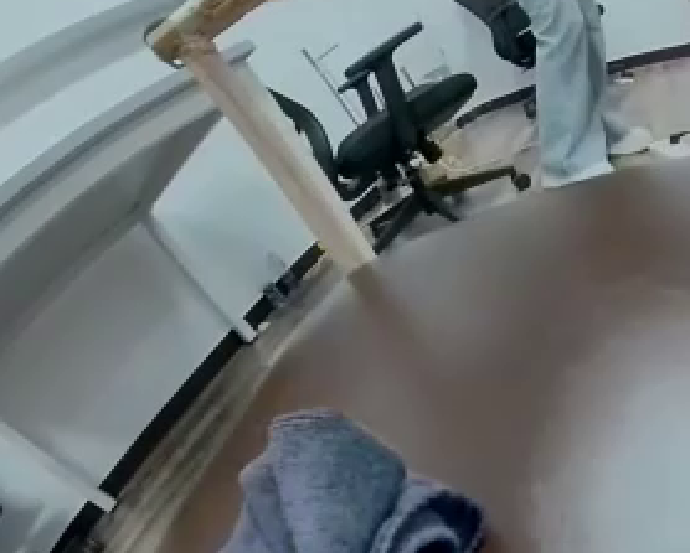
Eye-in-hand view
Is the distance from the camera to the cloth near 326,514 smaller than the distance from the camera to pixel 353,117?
Yes.
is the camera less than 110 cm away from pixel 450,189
No.
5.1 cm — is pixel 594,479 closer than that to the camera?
No.
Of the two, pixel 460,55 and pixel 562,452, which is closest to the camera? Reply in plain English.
Checking pixel 460,55 against pixel 562,452, the one with less depth is pixel 562,452.
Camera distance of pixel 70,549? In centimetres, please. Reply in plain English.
The depth of pixel 70,549 is 98.9 cm.
